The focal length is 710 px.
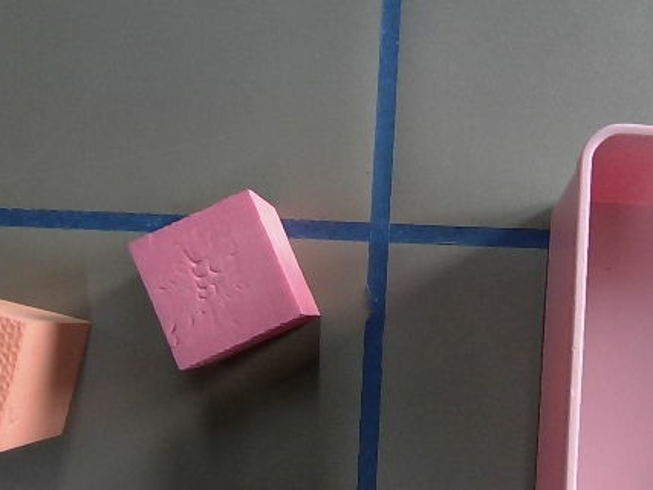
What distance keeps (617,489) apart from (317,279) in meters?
0.184

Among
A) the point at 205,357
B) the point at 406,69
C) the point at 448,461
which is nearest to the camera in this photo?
the point at 205,357

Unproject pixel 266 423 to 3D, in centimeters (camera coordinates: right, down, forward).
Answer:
(-3.1, 9.2, 36.5)

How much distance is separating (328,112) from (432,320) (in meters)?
0.122

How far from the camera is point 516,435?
1.143ft

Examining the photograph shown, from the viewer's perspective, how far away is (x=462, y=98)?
1.213 feet

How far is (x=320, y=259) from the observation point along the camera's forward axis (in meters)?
0.370

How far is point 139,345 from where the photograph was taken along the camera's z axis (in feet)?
1.239

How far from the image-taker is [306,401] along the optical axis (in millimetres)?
363

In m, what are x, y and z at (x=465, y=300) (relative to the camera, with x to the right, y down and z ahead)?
(0.072, 0.029, 0.359)

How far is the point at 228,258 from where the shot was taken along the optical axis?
31.7 centimetres

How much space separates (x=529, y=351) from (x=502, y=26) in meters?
0.170

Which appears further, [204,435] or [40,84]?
[40,84]

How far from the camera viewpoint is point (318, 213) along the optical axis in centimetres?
37.3

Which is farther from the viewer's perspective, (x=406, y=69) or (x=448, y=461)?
(x=406, y=69)

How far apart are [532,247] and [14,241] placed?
0.275 meters

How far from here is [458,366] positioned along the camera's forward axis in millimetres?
356

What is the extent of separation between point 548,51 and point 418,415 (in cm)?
20.1

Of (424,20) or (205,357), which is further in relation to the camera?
(424,20)

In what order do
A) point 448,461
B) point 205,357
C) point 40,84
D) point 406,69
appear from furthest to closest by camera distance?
point 40,84 > point 406,69 > point 448,461 > point 205,357

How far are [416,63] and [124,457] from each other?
256 millimetres

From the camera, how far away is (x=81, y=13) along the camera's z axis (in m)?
0.401

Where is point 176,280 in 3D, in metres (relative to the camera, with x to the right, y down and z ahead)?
(-0.066, 0.016, 0.319)
